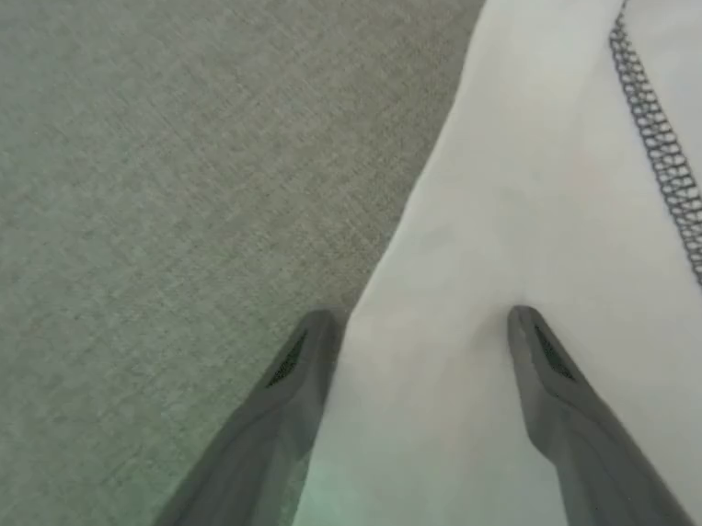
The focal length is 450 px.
the depth at the spot at (621, 145)? Round it. Answer: approx. 10 cm
Depth reading at the spot at (533, 383)? Round it. Answer: approx. 8 cm
Range to the spot at (647, 67)? Round it. Answer: approx. 10 cm
Report the depth value at the spot at (656, 294). Round it. Answer: approx. 9 cm
